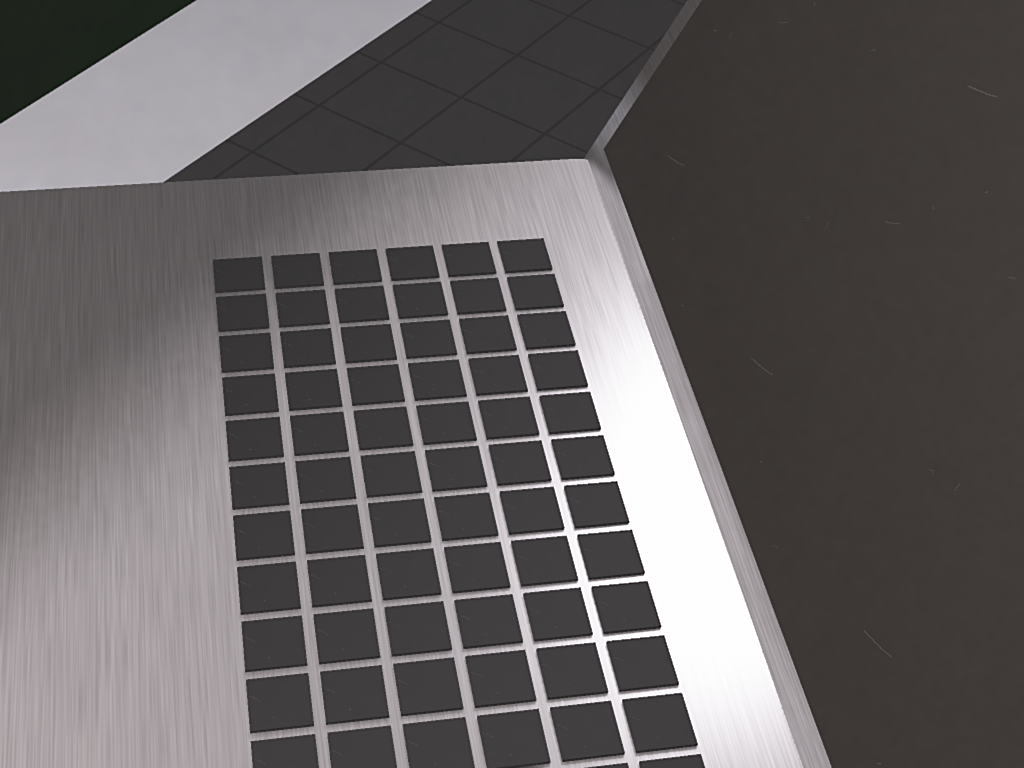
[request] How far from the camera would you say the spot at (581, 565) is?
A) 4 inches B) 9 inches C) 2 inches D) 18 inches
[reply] D
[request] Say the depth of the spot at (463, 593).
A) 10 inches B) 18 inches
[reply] B
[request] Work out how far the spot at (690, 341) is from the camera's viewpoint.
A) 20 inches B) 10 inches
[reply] A
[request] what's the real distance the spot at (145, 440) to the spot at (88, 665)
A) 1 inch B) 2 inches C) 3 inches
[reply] C
